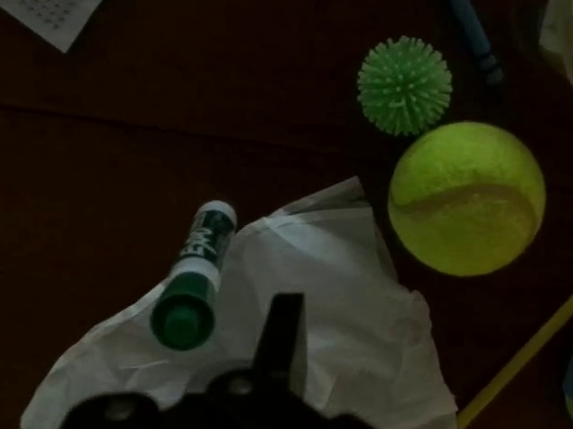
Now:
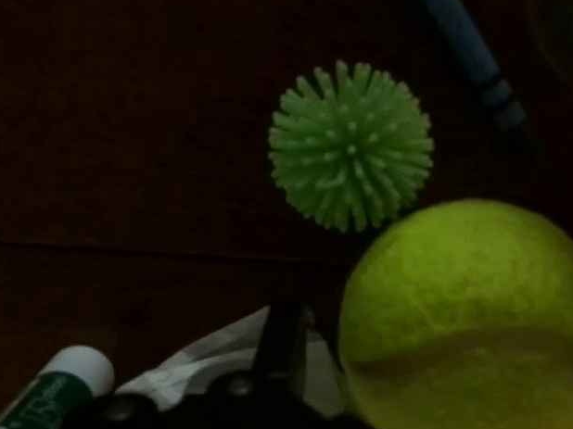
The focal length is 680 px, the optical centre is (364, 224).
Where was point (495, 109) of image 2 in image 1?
[487, 71]
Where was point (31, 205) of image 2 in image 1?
[202, 108]
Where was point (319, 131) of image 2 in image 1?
[393, 74]
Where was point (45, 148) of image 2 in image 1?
[215, 73]
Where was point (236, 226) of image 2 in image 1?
[325, 131]
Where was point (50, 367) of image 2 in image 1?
[204, 209]
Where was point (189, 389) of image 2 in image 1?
[289, 229]
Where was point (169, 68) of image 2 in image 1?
[295, 30]
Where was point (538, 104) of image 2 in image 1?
[511, 71]
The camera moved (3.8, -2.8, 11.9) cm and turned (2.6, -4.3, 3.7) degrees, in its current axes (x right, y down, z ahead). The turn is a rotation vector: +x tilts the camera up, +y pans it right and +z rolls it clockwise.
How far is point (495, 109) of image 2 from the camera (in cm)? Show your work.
In image 1: (487, 71)
Lens distortion: small
Without the rotation = (487, 71) rotated by (-2.6, 4.3, -3.7) degrees = (530, 92)
Disparity in x = 530 - 495 = 35 px
Pixels from centre = 530 - 364 = 166 px
Depth = (focal length · move right - pixels from centre · move ahead) / disparity = (680 · 3.8 - 166 · 11.9) / 35 = (2584 - 1975.4) / 35 = 608.6 / 35 = 17.4 cm
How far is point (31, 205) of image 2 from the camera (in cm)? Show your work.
In image 1: (202, 108)
Lens distortion: small
Without the rotation = (202, 108) rotated by (-2.6, 4.3, -3.7) degrees = (250, 150)
Disparity in x = 250 - 31 = 219 px
Pixels from centre = 250 - 364 = -114 px
Depth = (focal length · move right - pixels from centre · move ahead) / disparity = (680 · 3.8 - (-114) · 11.9) / 219 = (2584 - (-1356.6)) / 219 = 3940.6 / 219 = 18.0 cm
